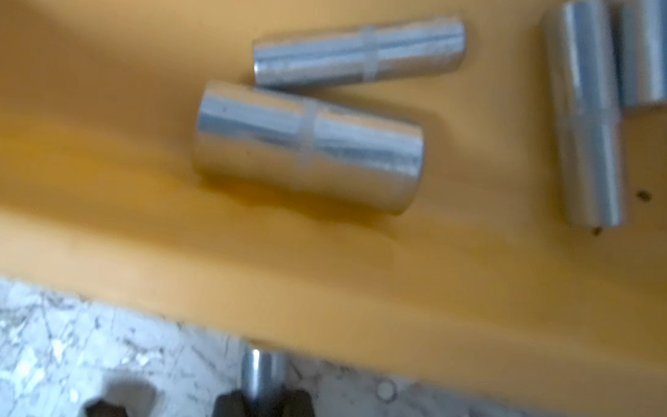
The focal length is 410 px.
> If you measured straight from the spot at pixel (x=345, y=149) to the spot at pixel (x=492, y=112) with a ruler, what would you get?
0.042 m.
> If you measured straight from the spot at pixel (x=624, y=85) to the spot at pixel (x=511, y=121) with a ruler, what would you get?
0.022 m.
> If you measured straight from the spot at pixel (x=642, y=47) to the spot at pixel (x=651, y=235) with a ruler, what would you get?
0.040 m.
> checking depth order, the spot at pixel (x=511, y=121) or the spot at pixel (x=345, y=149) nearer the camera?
The spot at pixel (x=345, y=149).
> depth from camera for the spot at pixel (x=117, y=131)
0.092 m.
